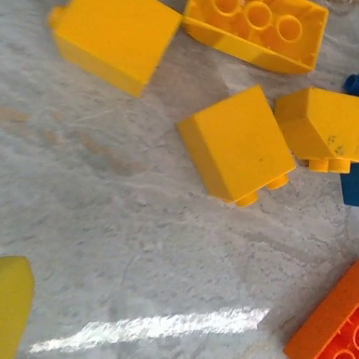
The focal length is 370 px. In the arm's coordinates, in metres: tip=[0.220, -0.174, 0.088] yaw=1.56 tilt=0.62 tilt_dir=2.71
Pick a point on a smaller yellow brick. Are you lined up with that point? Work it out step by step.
Smaller yellow brick: at (325, 126)
Spot straight below the gripper: (153, 235)
Gap right in the image ≈ 0.068 m
Gap up in the image ≈ 0.048 m
Image right, in the arm's axes = (cos(yaw), sin(yaw)) = (cos(1.56), sin(1.56)) = (0.011, 1.000)
Image up, in the arm's axes = (-sin(yaw), cos(yaw)) = (-1.000, 0.011)
Move = gap right * image right + gap up * image up = 0.068 * (0.011, 1.000) + 0.048 * (-1.000, 0.011) = (-0.047, 0.069) m
Target = tip + move = (0.220, -0.174) + (-0.047, 0.069) = (0.173, -0.105) m
Length of the move = sqrt((-0.047)^2 + 0.069^2) = 0.083 m
Lined up (within 0.02 m)? 0.083 >= 0.02, so no
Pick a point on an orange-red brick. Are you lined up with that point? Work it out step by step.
Orange-red brick: at (339, 329)
Spot straight below the gripper: (153, 235)
Gap right in the image ≈ 0.079 m
Gap up in the image ≈ -0.041 m
Image right, in the arm's axes = (cos(yaw), sin(yaw)) = (cos(1.56), sin(1.56)) = (0.011, 1.000)
Image up, in the arm's axes = (-sin(yaw), cos(yaw)) = (-1.000, 0.011)
Move = gap right * image right + gap up * image up = 0.079 * (0.011, 1.000) + (-0.041) * (-1.000, 0.011) = (0.042, 0.079) m
Target = tip + move = (0.220, -0.174) + (0.042, 0.079) = (0.262, -0.095) m
Length of the move = sqrt(0.042^2 + 0.079^2) = 0.089 m
Lined up (within 0.02 m)? 0.089 >= 0.02, so no
